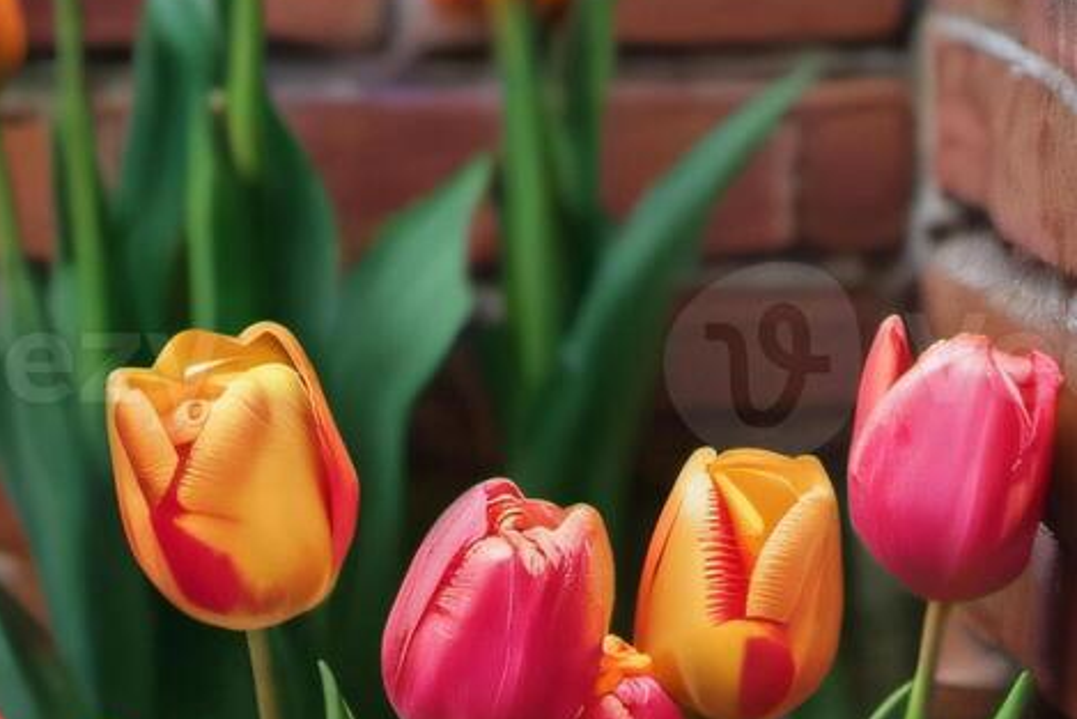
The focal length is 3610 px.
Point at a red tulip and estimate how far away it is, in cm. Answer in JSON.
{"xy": [951, 460], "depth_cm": 80.9}
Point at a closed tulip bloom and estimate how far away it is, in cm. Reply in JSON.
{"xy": [233, 476], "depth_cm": 78.5}
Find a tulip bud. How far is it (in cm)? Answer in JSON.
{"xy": [499, 623], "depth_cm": 76.2}
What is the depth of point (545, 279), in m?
1.281
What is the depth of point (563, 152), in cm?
132.1
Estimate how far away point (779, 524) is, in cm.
79.6
